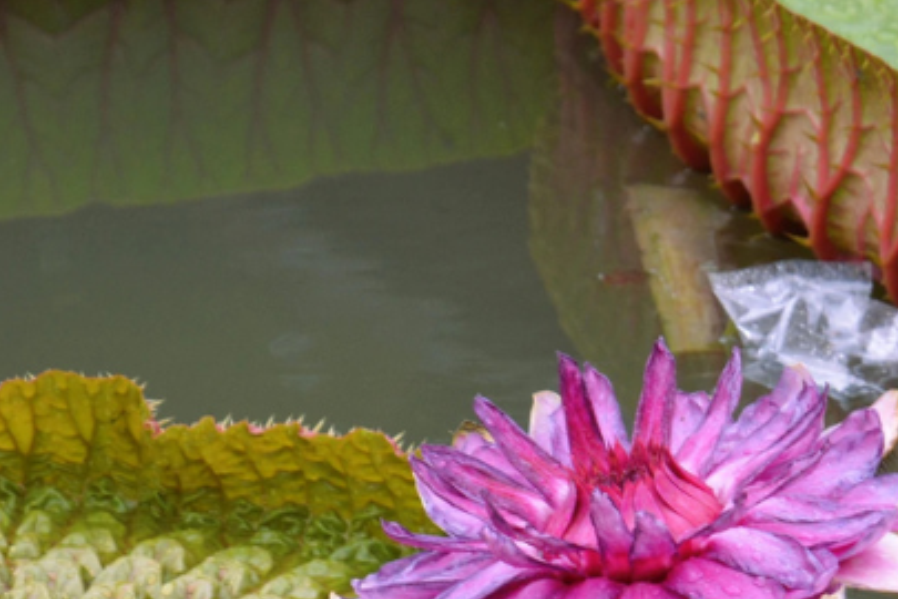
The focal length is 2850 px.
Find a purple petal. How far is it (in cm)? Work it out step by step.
Location: (823, 529)
Edge pixels: (743, 522), (888, 531)
Size in pixels = √((888 − 743)² + (531 − 522)²) = 145 px
Real size ≈ 5.6 cm
Distance = focal length × real size ÷ size in pixels = 2850 × 5.6 ÷ 145 = 110.1 cm
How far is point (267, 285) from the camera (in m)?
1.60
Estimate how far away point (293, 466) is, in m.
1.21
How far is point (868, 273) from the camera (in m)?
1.57
